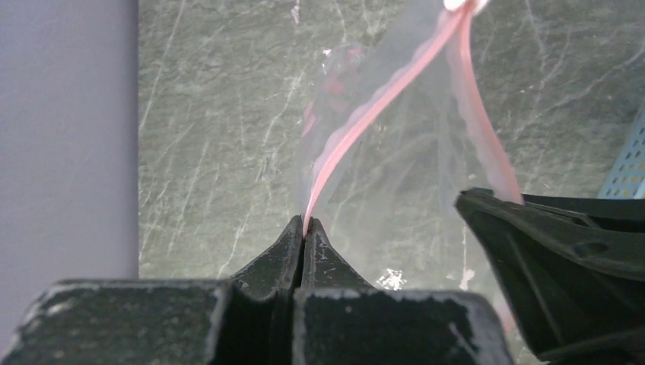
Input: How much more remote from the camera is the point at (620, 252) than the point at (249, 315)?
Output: It's 2.2 in farther away.
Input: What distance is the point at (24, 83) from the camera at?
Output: 15.8 in, roughly.
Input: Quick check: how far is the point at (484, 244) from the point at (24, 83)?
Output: Around 20.9 in.
